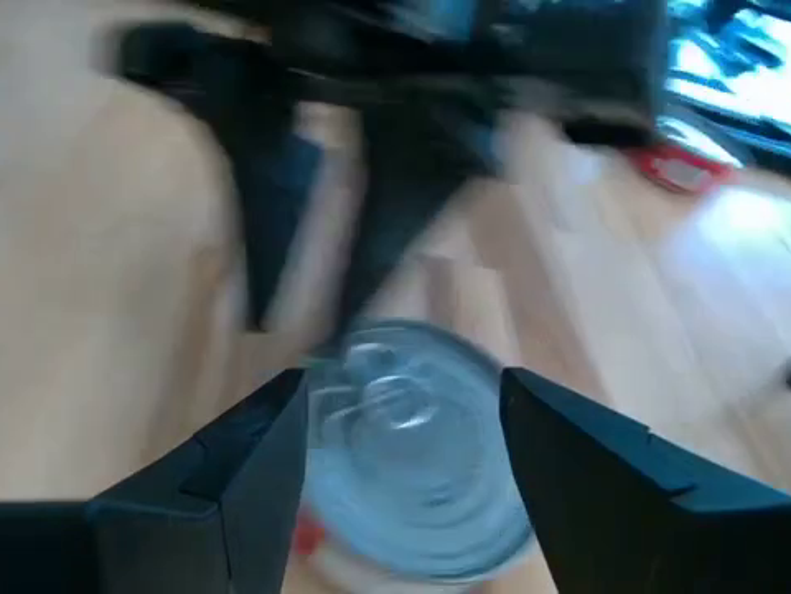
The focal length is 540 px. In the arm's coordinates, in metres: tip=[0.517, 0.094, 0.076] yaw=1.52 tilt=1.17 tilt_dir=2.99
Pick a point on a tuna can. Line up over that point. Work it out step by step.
Tuna can: at (414, 525)
Going straight down, the gripper lands at: (338, 526)
Gap right in the image ~ 0.022 m
Gap up in the image ~ 0.002 m
Image right, in the arm's axes = (cos(yaw), sin(yaw)) = (cos(1.52), sin(1.52)) = (0.051, 0.999)
Image up, in the arm's axes = (-sin(yaw), cos(yaw)) = (-0.999, 0.051)
Move = gap right * image right + gap up * image up = 0.022 * (0.051, 0.999) + 0.002 * (-0.999, 0.051) = (-0.001, 0.022) m
Goal = tip + move = (0.517, 0.094) + (-0.001, 0.022) = (0.516, 0.116) m
Distance to move = sqrt((-0.001)**2 + 0.022**2) = 0.022 m
Already lined up (within 0.02 m)? 0.022 >= 0.02, so no
